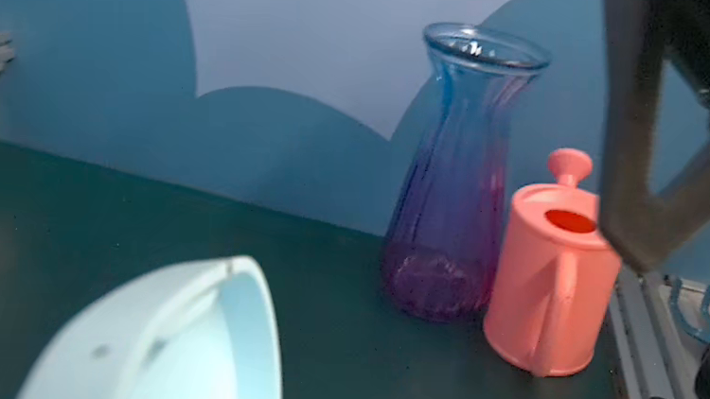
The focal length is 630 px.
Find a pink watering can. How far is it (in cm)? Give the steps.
Pixel: (557, 265)
Opposite edges: (502, 250), (615, 276)
Apparent span = sqrt((615 - 502)^2 + (276 - 250)^2) = 116 px
Physical span: about 8.8 cm
Depth = focal length * physical span / apparent span = 630 * 8.8 / 116 = 47.8 cm
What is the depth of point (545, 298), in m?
0.49
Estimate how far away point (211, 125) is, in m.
0.69
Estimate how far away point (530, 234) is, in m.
0.48
